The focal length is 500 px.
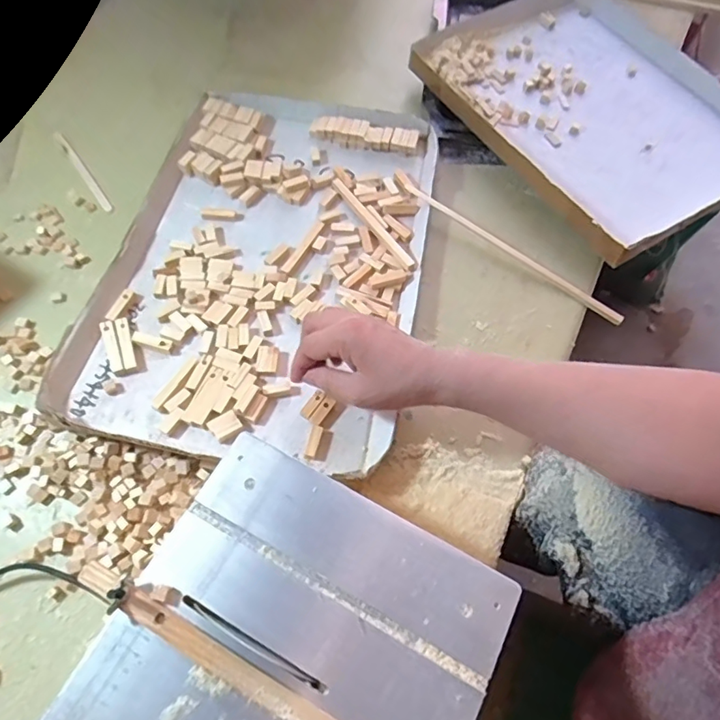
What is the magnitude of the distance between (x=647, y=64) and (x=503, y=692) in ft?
2.820

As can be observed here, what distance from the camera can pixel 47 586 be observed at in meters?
0.413

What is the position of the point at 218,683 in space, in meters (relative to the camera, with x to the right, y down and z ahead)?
(-0.088, 0.199, 0.311)

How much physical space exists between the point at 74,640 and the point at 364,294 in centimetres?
39.8

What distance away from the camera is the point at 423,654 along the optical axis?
1.057ft

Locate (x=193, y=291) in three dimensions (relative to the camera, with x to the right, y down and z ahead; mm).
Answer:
(-174, -71, 525)

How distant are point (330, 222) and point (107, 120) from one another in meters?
0.344

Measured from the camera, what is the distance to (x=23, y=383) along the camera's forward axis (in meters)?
0.491

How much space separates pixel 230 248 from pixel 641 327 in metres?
1.247

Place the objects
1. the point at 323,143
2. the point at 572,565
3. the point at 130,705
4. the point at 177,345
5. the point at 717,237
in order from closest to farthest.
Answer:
the point at 130,705
the point at 572,565
the point at 177,345
the point at 323,143
the point at 717,237

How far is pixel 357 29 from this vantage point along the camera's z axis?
0.748 m

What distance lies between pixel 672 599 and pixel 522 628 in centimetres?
36.5

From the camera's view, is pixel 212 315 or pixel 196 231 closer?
pixel 212 315

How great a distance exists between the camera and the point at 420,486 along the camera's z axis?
460 mm

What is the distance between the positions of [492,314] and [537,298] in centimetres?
5.5

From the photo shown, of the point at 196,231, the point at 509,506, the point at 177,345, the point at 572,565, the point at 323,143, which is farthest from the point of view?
the point at 323,143

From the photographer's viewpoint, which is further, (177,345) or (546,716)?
(546,716)

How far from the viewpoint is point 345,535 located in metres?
0.351

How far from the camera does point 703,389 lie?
1.077 feet

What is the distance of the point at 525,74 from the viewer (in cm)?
68.4

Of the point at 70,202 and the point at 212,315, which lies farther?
the point at 70,202

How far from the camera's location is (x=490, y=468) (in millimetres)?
468

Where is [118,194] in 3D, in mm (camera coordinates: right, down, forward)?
(-291, -200, 606)
